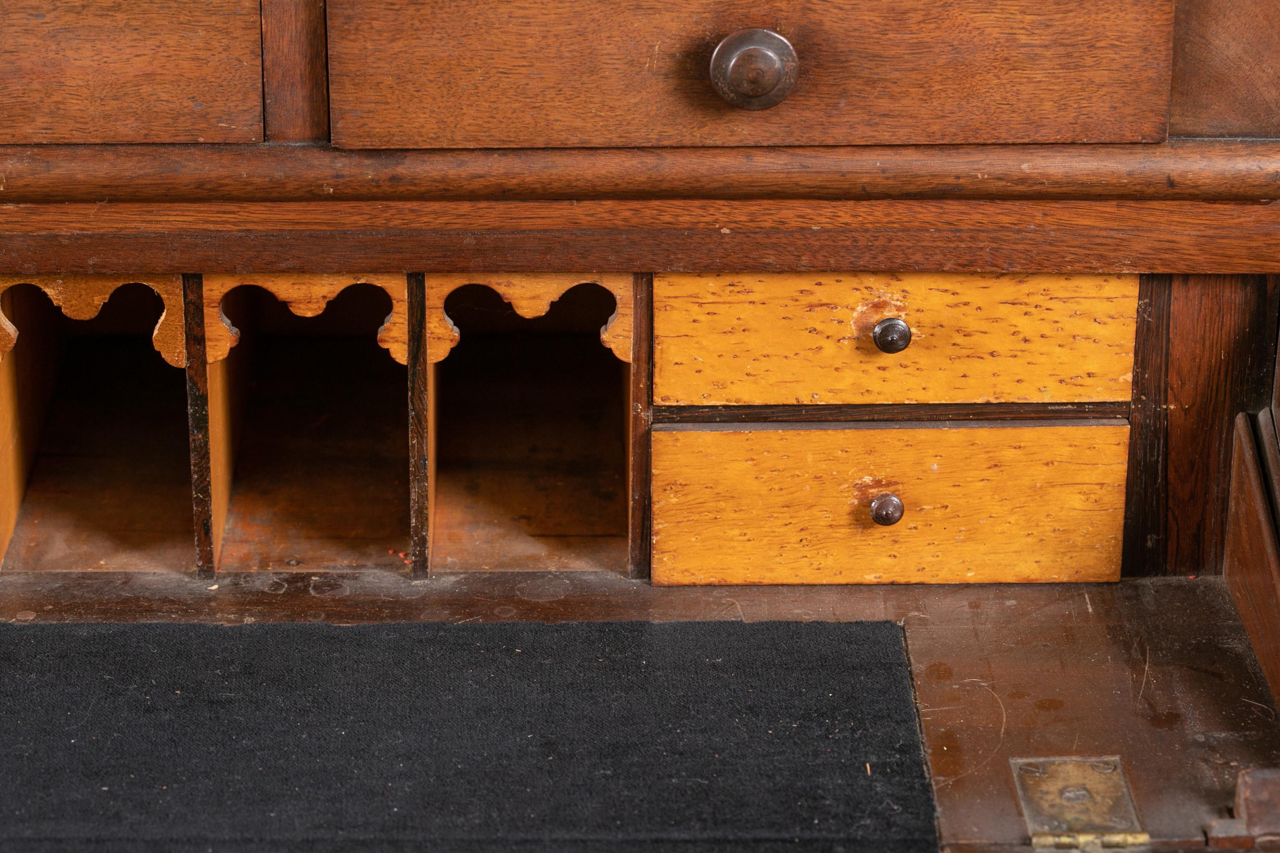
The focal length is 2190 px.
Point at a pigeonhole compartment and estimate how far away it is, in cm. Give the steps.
Position in the image: (307, 424)
Edge pixels: (297, 278), (318, 570)
Apparent span = sqrt((318 - 297)**2 + (570 - 278)**2) = 293 px
Actual span ~ 15.8 cm
Depth = focal length * actual span / apparent span = 2190 * 15.8 / 293 = 118.1 cm
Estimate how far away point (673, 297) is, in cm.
104.7
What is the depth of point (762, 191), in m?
1.018
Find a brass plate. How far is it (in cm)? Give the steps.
Position in the image: (1077, 801)
Edge pixels: (1015, 781), (1141, 825)
Apparent span = sqrt((1141 - 1015)**2 + (825 - 781)**2) = 133 px
Actual span ~ 5.6 cm
Depth = focal length * actual span / apparent span = 2190 * 5.6 / 133 = 92.2 cm
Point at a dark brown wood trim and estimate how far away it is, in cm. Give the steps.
Position in the image: (891, 412)
Edge pixels: (653, 416), (1125, 409)
Apparent span = sqrt((1125 - 653)**2 + (416 - 409)**2) = 472 px
Actual span ~ 23.0 cm
Depth = focal length * actual span / apparent span = 2190 * 23.0 / 472 = 106.7 cm
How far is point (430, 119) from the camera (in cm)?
100.7
